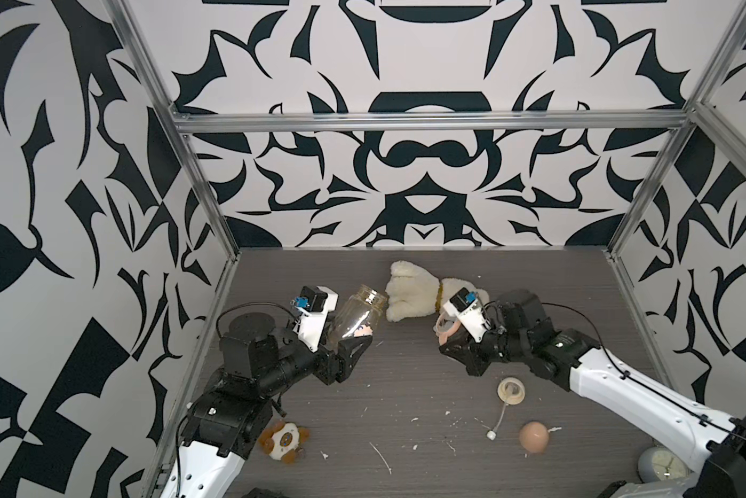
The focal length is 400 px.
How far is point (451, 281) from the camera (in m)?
1.047
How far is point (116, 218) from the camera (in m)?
0.784
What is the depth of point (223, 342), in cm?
49.2
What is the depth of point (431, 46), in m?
0.838
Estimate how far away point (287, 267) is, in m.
1.254
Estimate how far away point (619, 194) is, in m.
1.139
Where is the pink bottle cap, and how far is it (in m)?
(533, 437), 0.841 m
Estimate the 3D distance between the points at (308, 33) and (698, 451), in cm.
94.3
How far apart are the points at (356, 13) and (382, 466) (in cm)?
90.7
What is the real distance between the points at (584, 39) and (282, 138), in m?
0.706
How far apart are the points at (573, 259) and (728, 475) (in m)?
0.907
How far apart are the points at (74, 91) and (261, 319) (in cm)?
55.5
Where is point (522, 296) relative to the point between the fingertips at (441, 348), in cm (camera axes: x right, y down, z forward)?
11.2, -10.4, -16.5
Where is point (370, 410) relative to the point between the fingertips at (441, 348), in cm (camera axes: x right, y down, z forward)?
-14.9, 15.8, 12.4
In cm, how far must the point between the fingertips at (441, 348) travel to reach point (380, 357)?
25.9
